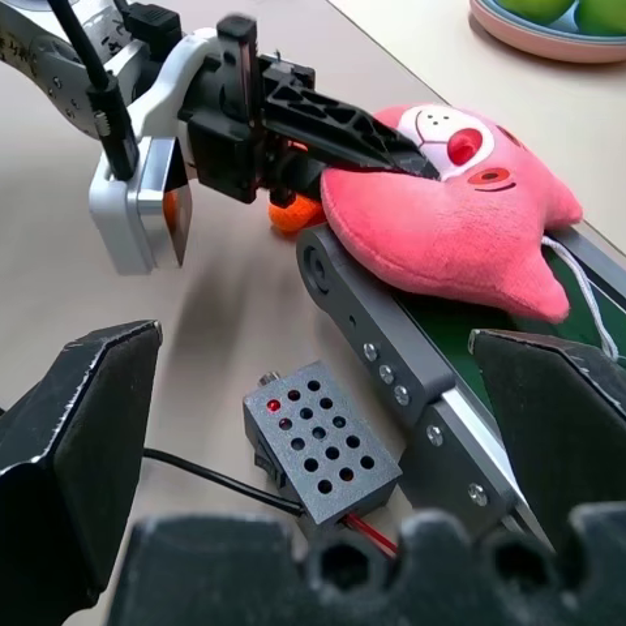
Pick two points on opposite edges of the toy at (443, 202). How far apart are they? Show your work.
Real size ≈ 10.4 cm
Opposite edges: (321, 177), (560, 226)
Size in pixels = √((560 − 321)² + (226 − 177)²) = 244 px
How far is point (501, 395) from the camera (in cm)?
9.4
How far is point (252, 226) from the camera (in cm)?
32.2
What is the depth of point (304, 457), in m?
0.199
